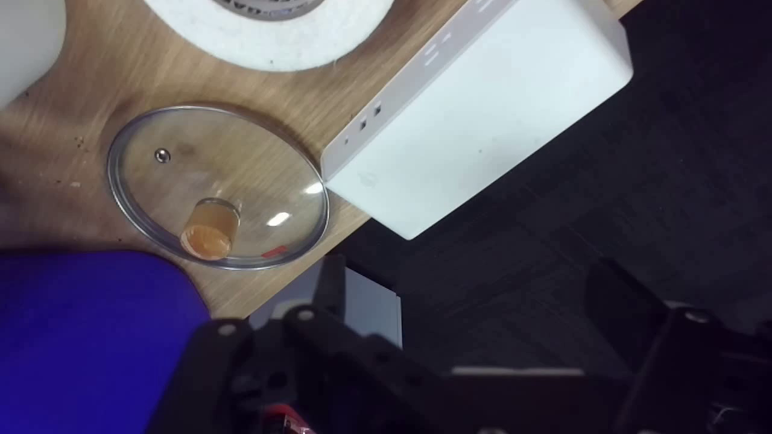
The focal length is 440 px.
Q1. Jaw opening for the brown wooden knob? No need to be exact.
A1. Best guess: 4 cm.

Q2. Taking depth into account, what's the distance between the brown wooden knob @ [207, 237] and the lid @ [202, 160]? No need to be exact.
A2. I'd say 6 cm.

Q3. The brown wooden knob — depth? No need to be exact.
A3. It's about 31 cm away.

